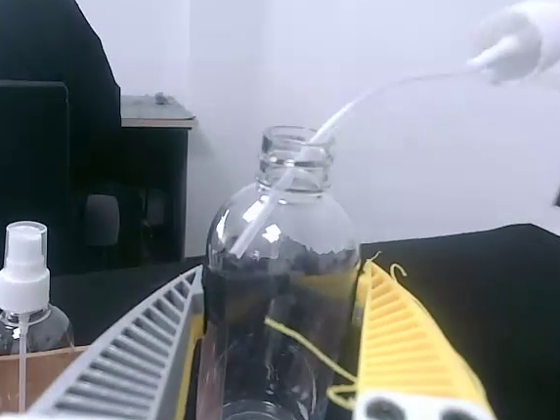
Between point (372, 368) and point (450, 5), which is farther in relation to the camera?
point (450, 5)

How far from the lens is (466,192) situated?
3.148ft

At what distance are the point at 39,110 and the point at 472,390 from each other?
68.5cm

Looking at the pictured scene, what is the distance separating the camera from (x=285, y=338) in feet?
0.378

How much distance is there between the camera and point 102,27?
172.4 centimetres

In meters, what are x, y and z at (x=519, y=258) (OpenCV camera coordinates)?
(0.362, 0.073, 0.688)

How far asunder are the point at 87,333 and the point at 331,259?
0.351 meters

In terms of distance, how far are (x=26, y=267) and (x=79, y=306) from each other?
0.811 feet

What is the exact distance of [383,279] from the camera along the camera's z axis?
0.396 feet

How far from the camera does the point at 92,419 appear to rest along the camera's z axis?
73 millimetres

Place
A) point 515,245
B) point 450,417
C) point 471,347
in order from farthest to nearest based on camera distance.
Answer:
point 515,245, point 471,347, point 450,417

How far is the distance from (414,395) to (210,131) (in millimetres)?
1778

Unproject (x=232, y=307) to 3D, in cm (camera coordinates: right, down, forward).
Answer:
(-1.2, 2.5, 11.5)

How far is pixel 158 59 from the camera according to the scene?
1793 mm

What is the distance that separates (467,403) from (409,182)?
3.435 ft

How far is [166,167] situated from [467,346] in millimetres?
1568

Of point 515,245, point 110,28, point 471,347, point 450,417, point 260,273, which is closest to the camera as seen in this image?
point 450,417

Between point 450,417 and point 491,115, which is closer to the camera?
point 450,417

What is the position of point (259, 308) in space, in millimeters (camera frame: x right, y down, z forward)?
(-5, 25, 113)

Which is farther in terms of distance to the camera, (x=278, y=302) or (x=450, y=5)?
(x=450, y=5)

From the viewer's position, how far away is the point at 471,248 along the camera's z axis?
2.314 feet

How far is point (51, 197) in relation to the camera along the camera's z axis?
68.0cm

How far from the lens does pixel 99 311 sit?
0.430 metres
